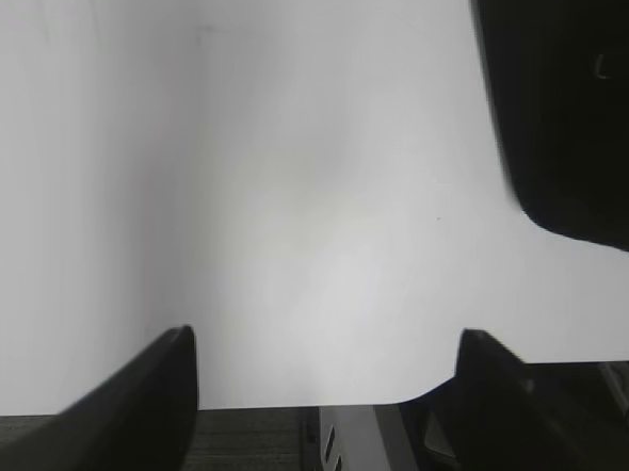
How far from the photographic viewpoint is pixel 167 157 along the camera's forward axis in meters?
0.281

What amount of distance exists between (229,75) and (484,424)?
0.219m

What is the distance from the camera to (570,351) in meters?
0.296

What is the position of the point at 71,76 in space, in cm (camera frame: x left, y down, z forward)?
(12.6, -8.3, 27.3)

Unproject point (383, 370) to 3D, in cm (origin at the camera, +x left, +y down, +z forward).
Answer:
(-4.0, 7.8, 30.5)

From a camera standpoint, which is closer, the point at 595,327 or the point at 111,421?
the point at 111,421

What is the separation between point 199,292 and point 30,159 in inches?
4.54

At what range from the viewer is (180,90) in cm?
27.2

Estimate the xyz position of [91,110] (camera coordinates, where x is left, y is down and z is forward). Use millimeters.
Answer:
(117, -66, 277)

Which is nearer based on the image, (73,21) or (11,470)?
(11,470)

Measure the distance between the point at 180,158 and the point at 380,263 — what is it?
0.402 ft

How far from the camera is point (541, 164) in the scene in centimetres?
26.0

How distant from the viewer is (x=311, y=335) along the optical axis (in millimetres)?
302

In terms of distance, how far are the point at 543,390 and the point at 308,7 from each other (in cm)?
22.4

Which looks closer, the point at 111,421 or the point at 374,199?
the point at 111,421

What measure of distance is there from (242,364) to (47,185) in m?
0.147

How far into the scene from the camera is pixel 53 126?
11.01 inches

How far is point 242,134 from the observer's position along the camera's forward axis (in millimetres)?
276

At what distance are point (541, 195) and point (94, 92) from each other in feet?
0.777

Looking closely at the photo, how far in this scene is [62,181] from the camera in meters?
0.287

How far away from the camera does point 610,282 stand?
0.937 feet
